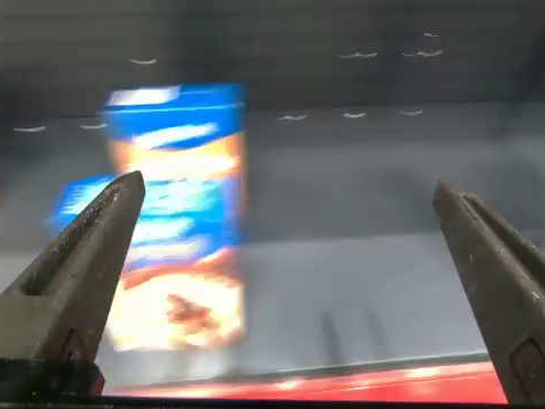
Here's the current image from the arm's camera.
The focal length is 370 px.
Is the point at [478, 136] at a shallower depth than the point at [70, 25]?
(1) No
(2) Yes
1
distance from the point at [36, 272] to the point at [70, 25]?
(1) 0.669 meters
(2) 0.368 meters
(3) 0.203 meters
(4) 0.112 meters
2
Camera-wise, the point at [286, 141] or the point at [99, 47], which is closer?
(1) the point at [99, 47]
(2) the point at [286, 141]
1
Any idea how far the point at [478, 136] is from the point at [286, 141]?
(1) 0.121 meters
(2) 0.250 meters
2
Give me the depth of the point at [269, 326].
(1) 0.640 meters
(2) 0.141 meters
(3) 0.301 meters
3
How far is the point at [249, 310] from where the picture was taken?
(1) 0.310 meters
(2) 0.205 meters
1
I need to know: is the point at [36, 272] over 0.13 meters from the camera?
(1) No
(2) Yes
1
Distance from the point at [269, 326] to the point at [99, 47]?
(1) 0.197 meters
(2) 0.323 meters
2
